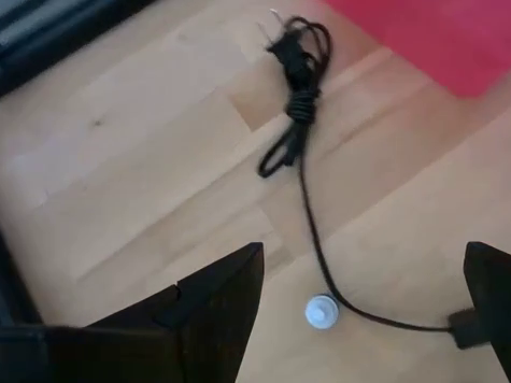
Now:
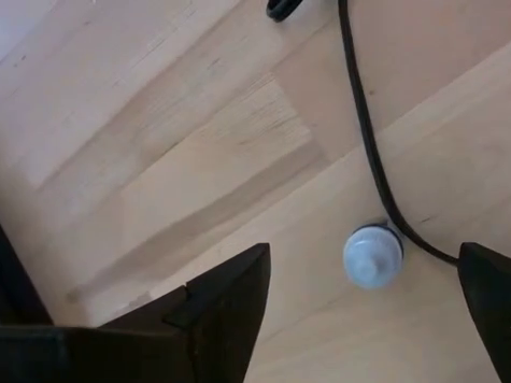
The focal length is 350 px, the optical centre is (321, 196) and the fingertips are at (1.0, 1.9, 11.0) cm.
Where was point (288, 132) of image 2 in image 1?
[268, 240]
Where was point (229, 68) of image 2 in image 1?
[231, 202]
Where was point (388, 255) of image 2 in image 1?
[331, 310]
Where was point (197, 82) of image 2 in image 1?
[209, 209]
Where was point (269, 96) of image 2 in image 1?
[256, 218]
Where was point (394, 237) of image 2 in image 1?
[333, 301]
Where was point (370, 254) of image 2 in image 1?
[320, 311]
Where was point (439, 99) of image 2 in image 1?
[356, 222]
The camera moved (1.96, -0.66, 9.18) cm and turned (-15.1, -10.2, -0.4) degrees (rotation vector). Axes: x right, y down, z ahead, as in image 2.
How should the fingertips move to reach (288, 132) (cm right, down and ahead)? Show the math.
In image 1: (268, 240)
Lens distortion: small
With the camera's turn undone = (268, 240) rotated by (15.1, 10.2, 0.4) degrees = (331, 147)
Shift in x = 331 - 288 = 43 px
Pixels from centre = 331 - 321 = 10 px
Depth = (focal length · move right - pixels from centre · move ahead) / shift = (350 · 1.96 - 10 · 9.18) / 43 = (686 - 91.8) / 43 = 594.2 / 43 = 13.8 cm
Right of the camera = (x - centre x) · depth / focal length = (288 - 321) · 13.8 / 350 = -1.3 cm
Down from the camera = (y - centre y) · depth / focal length = (132 - 196) · 13.8 / 350 = -2.5 cm
From the fingertips = (right, down, depth) - fingertips = (-1.3, -2.5, 13.8) - (1.0, 1.9, 11.0) = (-2.3, -4.4, 2.8) cm
Would the fingertips close on that exact spot? no
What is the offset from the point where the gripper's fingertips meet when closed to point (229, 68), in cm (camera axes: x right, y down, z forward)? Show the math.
In image 1: (231, 202)
Lens distortion: small
With the camera's turn undone = (231, 202) rotated by (15.1, 10.2, 0.4) degrees = (294, 109)
Shift in x = 294 - 229 = 65 px
Pixels from centre = 294 - 321 = -27 px
Depth = (focal length · move right - pixels from centre · move ahead) / shift = (350 · 1.96 - (-27) · 9.18) / 65 = (686 - (-247.86)) / 65 = 933.86 / 65 = 14.4 cm
Right of the camera = (x - centre x) · depth / focal length = (229 - 321) · 14.4 / 350 = -3.8 cm
Down from the camera = (y - centre y) · depth / focal length = (68 - 196) · 14.4 / 350 = -5.3 cm
From the fingertips = (right, down, depth) - fingertips = (-3.8, -5.3, 14.4) - (1.0, 1.9, 11.0) = (-4.8, -7.2, 3.4) cm
Would the fingertips close on that exact spot? no
